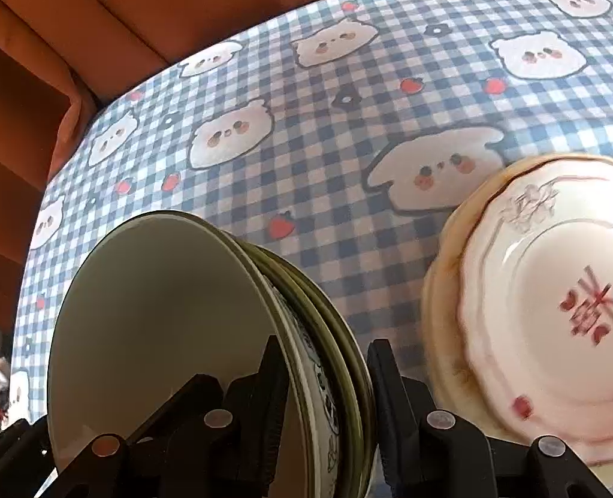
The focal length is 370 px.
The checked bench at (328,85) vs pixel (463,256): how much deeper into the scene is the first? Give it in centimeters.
16.5 centimetres
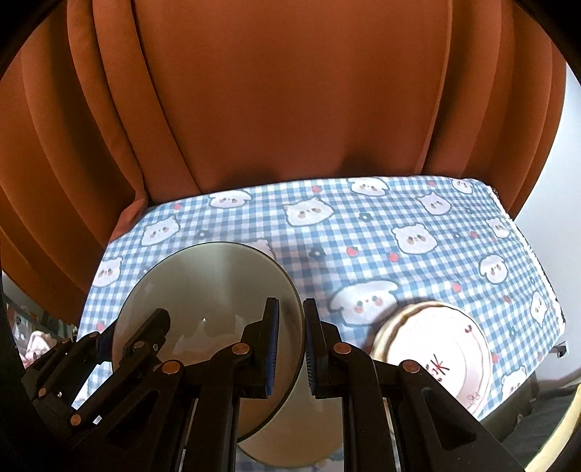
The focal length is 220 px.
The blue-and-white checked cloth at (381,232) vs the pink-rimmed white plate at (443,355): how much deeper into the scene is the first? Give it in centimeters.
18.5 centimetres
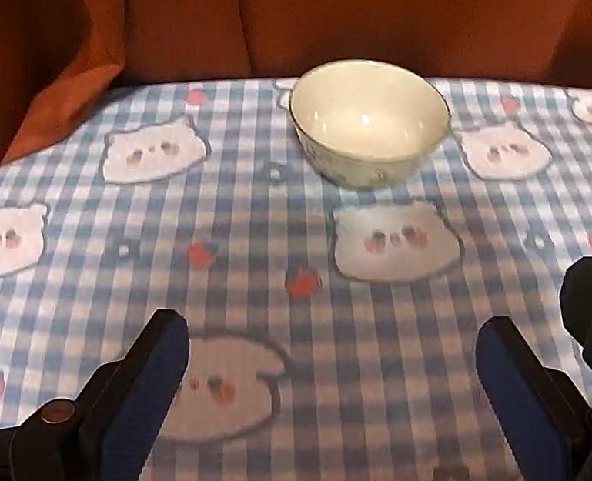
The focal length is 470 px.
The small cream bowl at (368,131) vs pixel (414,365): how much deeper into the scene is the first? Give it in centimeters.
9.4 centimetres
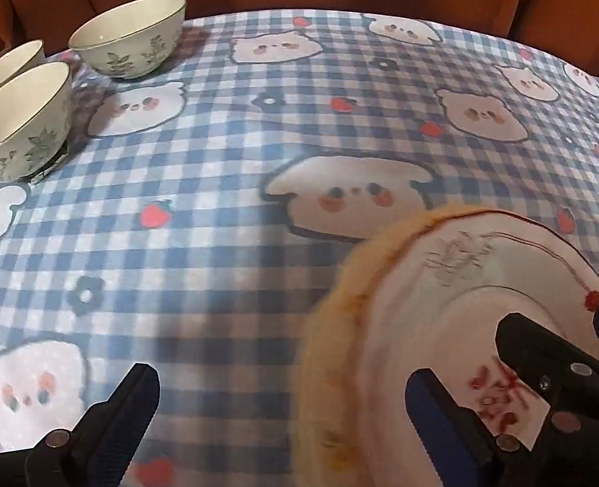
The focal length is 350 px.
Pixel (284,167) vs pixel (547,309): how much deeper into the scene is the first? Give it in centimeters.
8.2 centimetres
